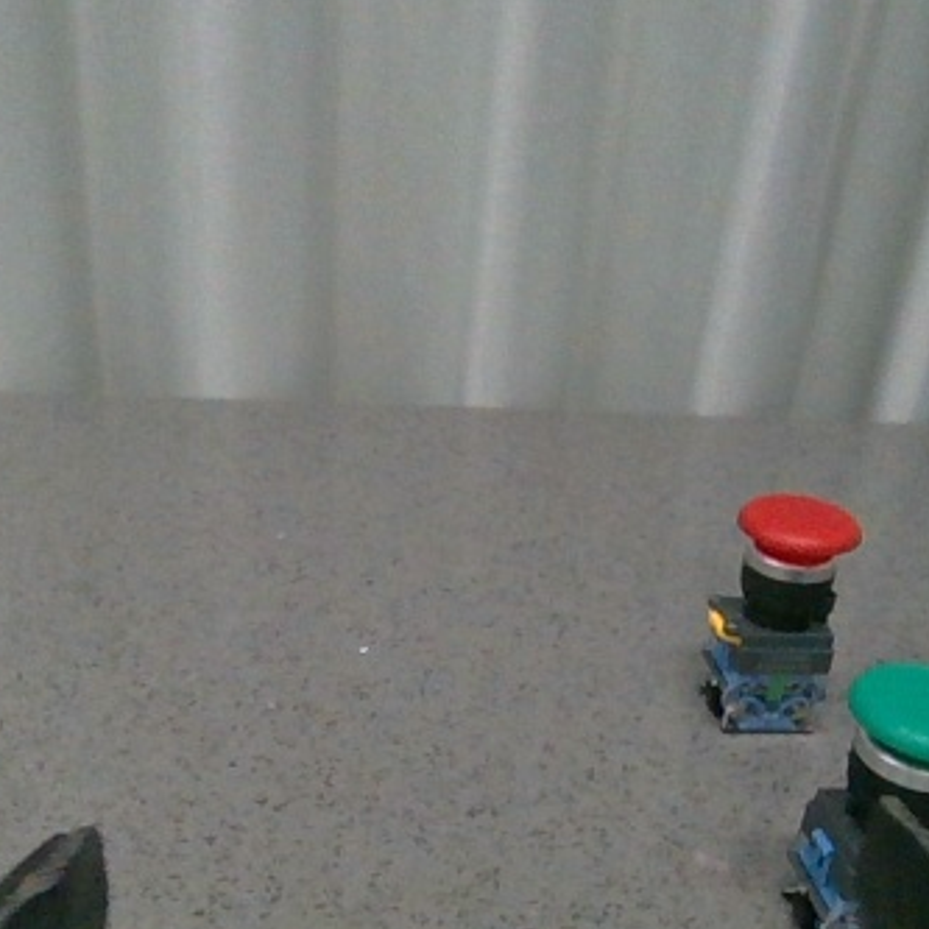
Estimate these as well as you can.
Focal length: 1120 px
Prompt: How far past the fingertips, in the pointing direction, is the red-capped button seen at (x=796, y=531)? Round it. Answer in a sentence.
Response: The remaining forward travel before the fingers are even with the red-capped button seen at (x=796, y=531) is 24cm.

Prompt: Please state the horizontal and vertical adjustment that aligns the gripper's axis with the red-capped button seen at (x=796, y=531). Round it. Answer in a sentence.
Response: The alignment correction needed for the red-capped button seen at (x=796, y=531) in the tool frame is 13cm to the right and 8cm down.

